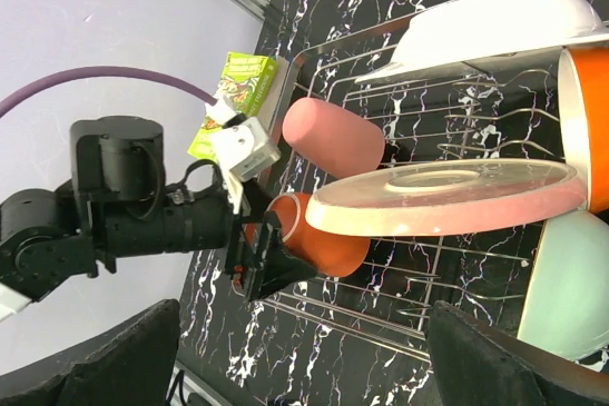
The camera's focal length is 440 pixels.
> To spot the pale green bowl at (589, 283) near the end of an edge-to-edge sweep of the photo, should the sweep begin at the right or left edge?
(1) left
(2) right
(1) left
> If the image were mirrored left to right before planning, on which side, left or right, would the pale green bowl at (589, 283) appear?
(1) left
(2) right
(1) left
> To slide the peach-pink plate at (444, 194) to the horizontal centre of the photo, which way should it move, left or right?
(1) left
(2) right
(1) left
